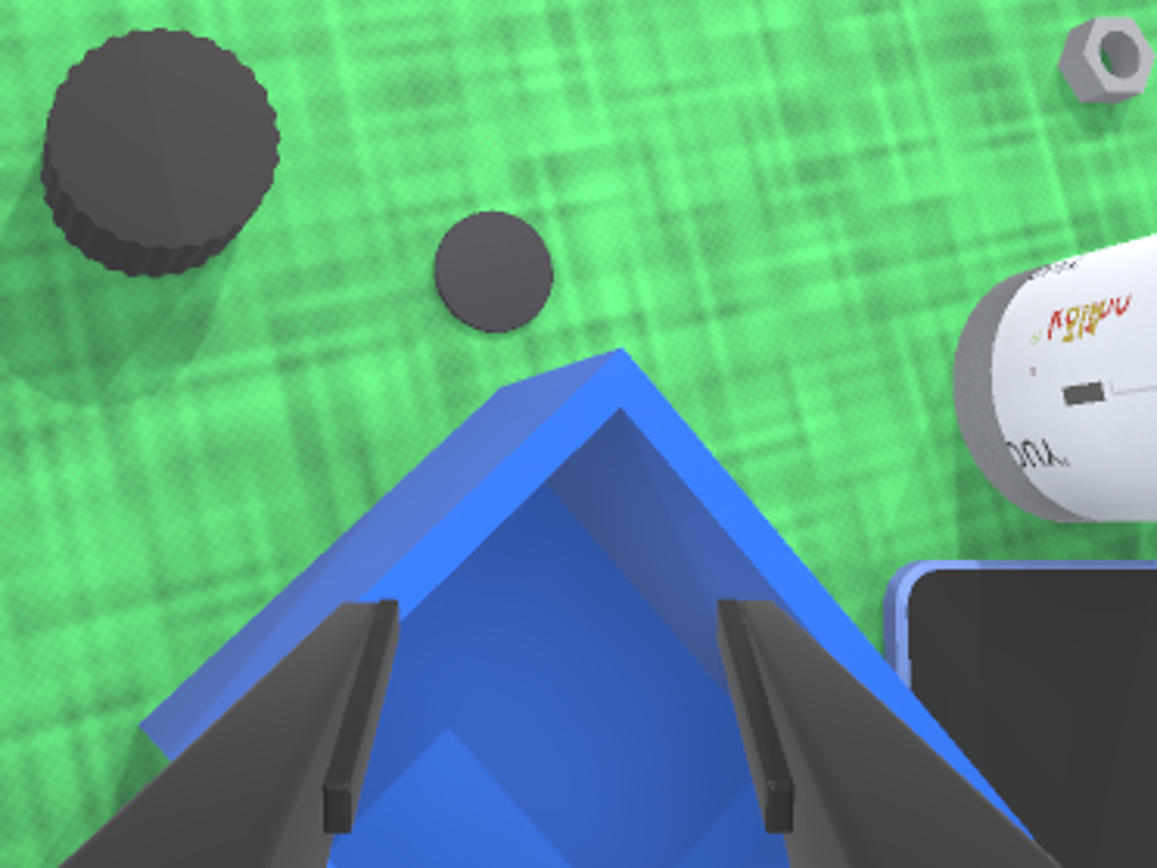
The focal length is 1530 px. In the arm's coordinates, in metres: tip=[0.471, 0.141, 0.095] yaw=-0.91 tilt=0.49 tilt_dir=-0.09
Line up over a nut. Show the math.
Nut: at (1121, 54)
Where the gripper would land: (392, 599)
Offset right in the picture ≈ 0.202 m
Offset up in the picture ≈ 0.129 m
Picture right, in the arm's axes = (cos(yaw), sin(yaw)) = (cos(-0.91), sin(-0.91)) = (0.614, -0.790)
Picture up, in the arm's axes = (-sin(yaw), cos(yaw)) = (0.790, 0.614)
Move = offset right × picture right + offset up × picture up = 0.202 × (0.614, -0.790) + 0.129 × (0.790, 0.614) = (0.226, -0.080) m
New position = tip + move = (0.471, 0.141) + (0.226, -0.080) = (0.697, 0.061) m
Length of the move = √(0.226² + (-0.080)²) = 0.240 m
Lined up to begin with (within 0.02 m)? 0.240 ≥ 0.02, so no
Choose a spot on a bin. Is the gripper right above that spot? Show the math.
Bin: at (561, 717)
Where the gripper would land: (392, 599)
Offset right in the picture ≈ 0.051 m
Offset up in the picture ≈ -0.026 m
Picture right, in the arm's axes = (cos(yaw), sin(yaw)) = (cos(-0.91), sin(-0.91)) = (0.614, -0.790)
Picture up, in the arm's axes = (-sin(yaw), cos(yaw)) = (0.790, 0.614)
Move = offset right × picture right + offset up × picture up = 0.051 × (0.614, -0.790) + (-0.026) × (0.790, 0.614) = (0.011, -0.056) m
New position = tip + move = (0.471, 0.141) + (0.011, -0.056) = (0.482, 0.085) m
Length of the move = √(0.011² + (-0.056)²) = 0.057 m
Lined up (within 0.02 m)? 0.057 ≥ 0.02, so no
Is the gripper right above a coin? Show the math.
Coin: at (492, 272)
Where the gripper would land: (392, 599)
Offset right in the picture ≈ 0.036 m
Offset up in the picture ≈ 0.064 m
Picture right, in the arm's axes = (cos(yaw), sin(yaw)) = (cos(-0.91), sin(-0.91)) = (0.614, -0.790)
Picture up, in the arm's axes = (-sin(yaw), cos(yaw)) = (0.790, 0.614)
Move = offset right × picture right + offset up × picture up = 0.036 × (0.614, -0.790) + 0.064 × (0.790, 0.614) = (0.073, 0.011) m
New position = tip + move = (0.471, 0.141) + (0.073, 0.011) = (0.544, 0.152) m
Length of the move = √(0.073² + 0.011²) = 0.074 m
Lined up (within 0.02 m)? 0.074 ≥ 0.02, so no
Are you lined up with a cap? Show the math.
Cap: at (157, 150)
Where the gripper would land: (392, 599)
Offset right in the picture ≈ -0.035 m
Offset up in the picture ≈ 0.077 m
Picture right, in the arm's axes = (cos(yaw), sin(yaw)) = (cos(-0.91), sin(-0.91)) = (0.614, -0.790)
Picture up, in the arm's axes = (-sin(yaw), cos(yaw)) = (0.790, 0.614)
Move = offset right × picture right + offset up × picture up = -0.035 × (0.614, -0.790) + 0.077 × (0.790, 0.614) = (0.039, 0.075) m
New position = tip + move = (0.471, 0.141) + (0.039, 0.075) = (0.510, 0.216) m
Length of the move = √(0.039² + 0.075²) = 0.085 m
Lined up (within 0.02 m)? 0.085 ≥ 0.02, so no
